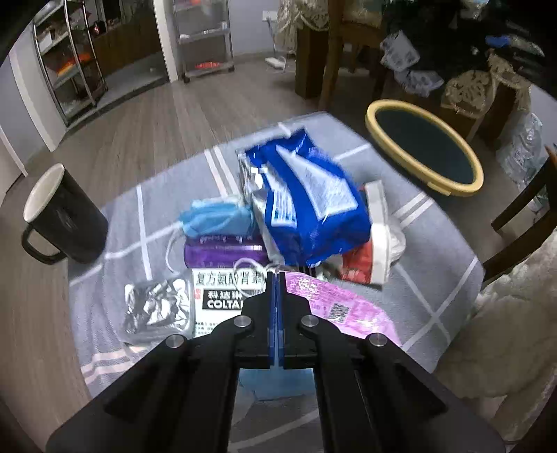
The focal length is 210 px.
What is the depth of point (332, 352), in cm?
6.0
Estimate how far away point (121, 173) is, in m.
0.63
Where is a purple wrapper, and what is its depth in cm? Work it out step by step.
Position in the image: (217, 250)
Endpoints: (226, 235), (226, 267)
Size in pixels = 267 − 235 = 32 px
Real size ≈ 3.0 cm
Depth = focal length × real size ÷ size in pixels = 210 × 3.0 ÷ 32 = 19.7 cm
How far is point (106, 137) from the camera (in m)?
0.80
